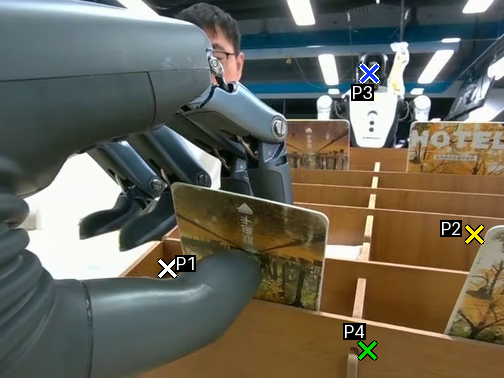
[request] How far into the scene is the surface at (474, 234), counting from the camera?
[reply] about 172 mm
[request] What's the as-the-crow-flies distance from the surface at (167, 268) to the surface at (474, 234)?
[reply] about 164 mm
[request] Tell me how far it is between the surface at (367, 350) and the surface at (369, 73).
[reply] about 2260 mm
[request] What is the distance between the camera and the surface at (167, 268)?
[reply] about 188 mm
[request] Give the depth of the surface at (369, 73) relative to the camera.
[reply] about 2117 mm
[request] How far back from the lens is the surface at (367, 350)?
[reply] about 114 mm
